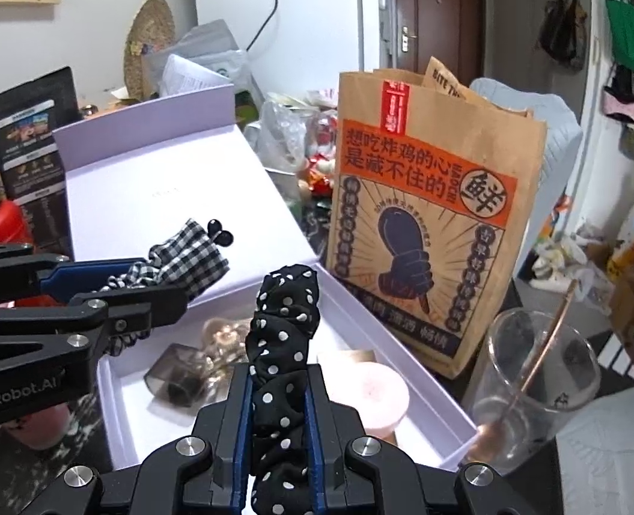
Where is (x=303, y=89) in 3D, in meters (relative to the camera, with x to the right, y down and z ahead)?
(-0.028, -0.461, 0.941)

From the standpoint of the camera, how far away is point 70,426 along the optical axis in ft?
0.822

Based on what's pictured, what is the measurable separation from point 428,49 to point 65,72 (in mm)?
3700

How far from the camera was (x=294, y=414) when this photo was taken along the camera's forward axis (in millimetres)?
98

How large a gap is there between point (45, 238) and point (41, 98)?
0.577ft

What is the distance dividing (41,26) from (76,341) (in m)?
0.720

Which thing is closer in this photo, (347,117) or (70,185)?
(347,117)

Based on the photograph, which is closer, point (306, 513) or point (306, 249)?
point (306, 513)

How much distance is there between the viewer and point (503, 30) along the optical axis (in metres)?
2.514

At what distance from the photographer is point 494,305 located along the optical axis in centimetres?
26.0

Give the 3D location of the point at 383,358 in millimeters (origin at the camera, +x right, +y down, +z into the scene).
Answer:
(55, 82, 292)

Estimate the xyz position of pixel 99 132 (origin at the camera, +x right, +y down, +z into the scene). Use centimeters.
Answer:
(-24.2, -14.6, 35.0)

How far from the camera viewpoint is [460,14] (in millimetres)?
2893

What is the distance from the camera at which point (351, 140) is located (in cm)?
27.3

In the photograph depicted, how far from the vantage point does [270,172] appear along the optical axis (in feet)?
1.357

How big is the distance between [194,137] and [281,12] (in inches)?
25.82

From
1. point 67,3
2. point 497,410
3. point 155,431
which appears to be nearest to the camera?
point 497,410

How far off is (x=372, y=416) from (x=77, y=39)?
827 mm

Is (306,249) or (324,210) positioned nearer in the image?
(306,249)

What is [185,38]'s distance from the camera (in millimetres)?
520

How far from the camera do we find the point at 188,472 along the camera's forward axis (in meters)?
0.065

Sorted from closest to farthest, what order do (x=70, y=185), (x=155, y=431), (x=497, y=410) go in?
(x=497, y=410), (x=155, y=431), (x=70, y=185)

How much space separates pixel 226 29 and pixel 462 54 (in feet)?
11.608
